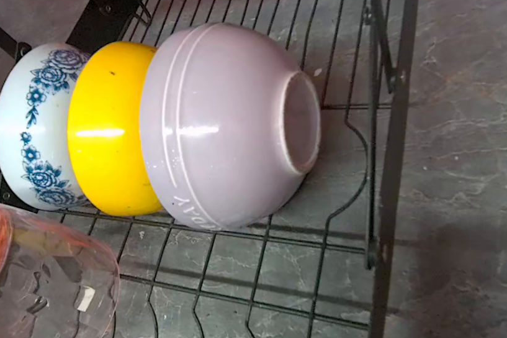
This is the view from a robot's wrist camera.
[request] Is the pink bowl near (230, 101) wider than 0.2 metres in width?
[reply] No
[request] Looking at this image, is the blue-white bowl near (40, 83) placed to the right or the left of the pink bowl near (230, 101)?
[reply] left
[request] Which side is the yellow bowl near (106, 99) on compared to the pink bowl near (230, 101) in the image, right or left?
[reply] left
